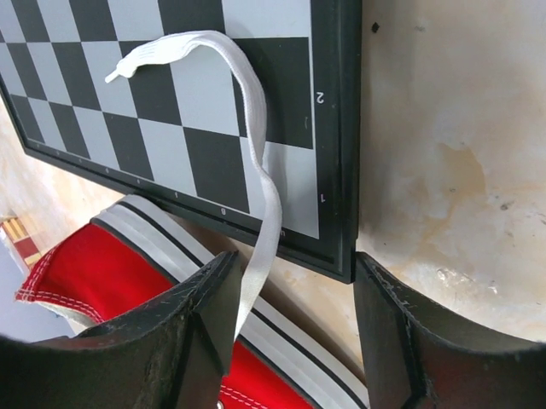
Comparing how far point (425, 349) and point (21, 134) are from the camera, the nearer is point (425, 349).
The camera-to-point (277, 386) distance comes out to 17.8 centimetres.
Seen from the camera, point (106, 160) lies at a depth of 23.4 centimetres.
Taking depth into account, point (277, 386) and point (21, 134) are 28.7 centimetres apart.
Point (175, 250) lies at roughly 19.9 centimetres from the camera.
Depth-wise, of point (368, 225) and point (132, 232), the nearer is point (368, 225).
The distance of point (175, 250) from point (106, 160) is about 8.0 centimetres.
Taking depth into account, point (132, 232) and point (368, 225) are 12.6 centimetres apart.
